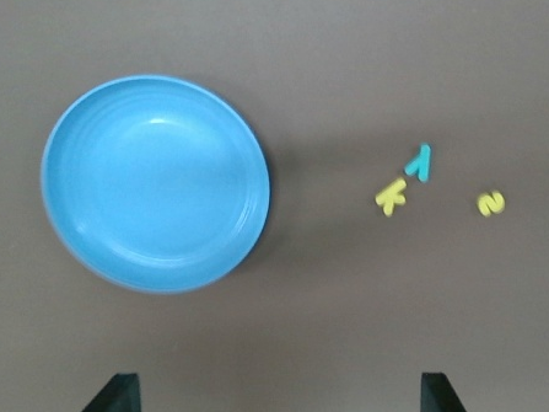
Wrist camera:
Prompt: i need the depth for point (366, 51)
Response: Around 418 millimeters.

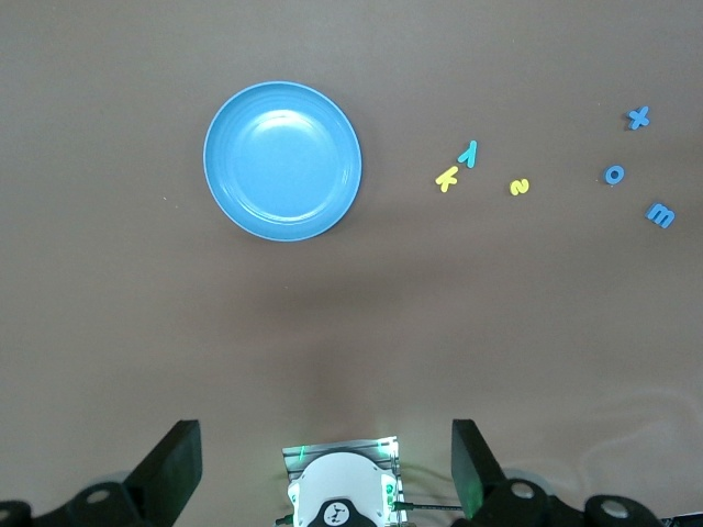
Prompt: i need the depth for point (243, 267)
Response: Around 601 millimeters.

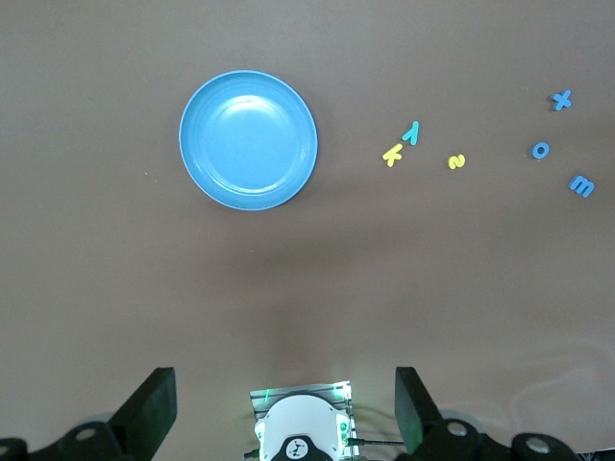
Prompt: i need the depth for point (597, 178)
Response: Around 589 millimeters.

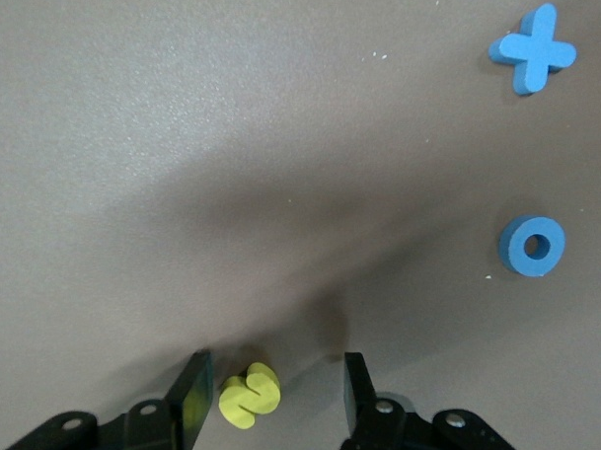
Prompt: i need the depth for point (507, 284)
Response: Around 163 millimeters.

